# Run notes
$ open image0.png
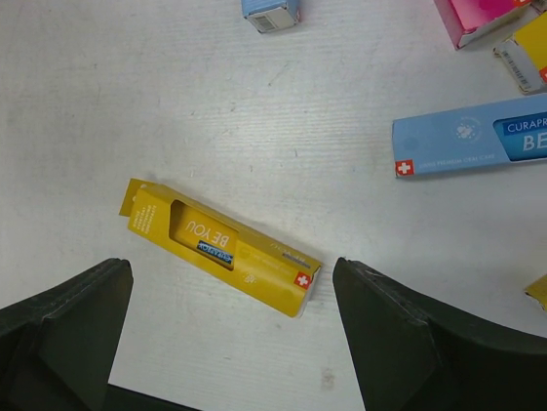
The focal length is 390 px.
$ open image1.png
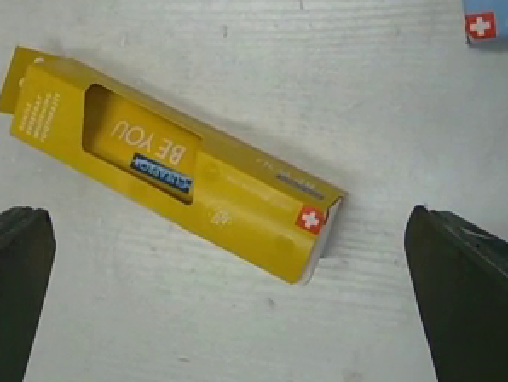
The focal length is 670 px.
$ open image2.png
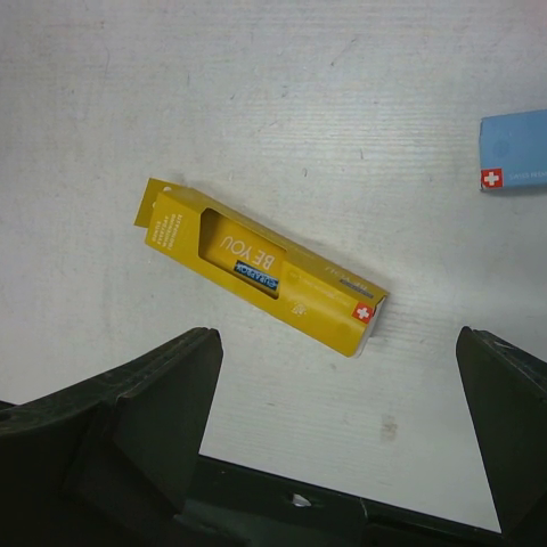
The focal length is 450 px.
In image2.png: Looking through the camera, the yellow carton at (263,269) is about 11.1 inches away.
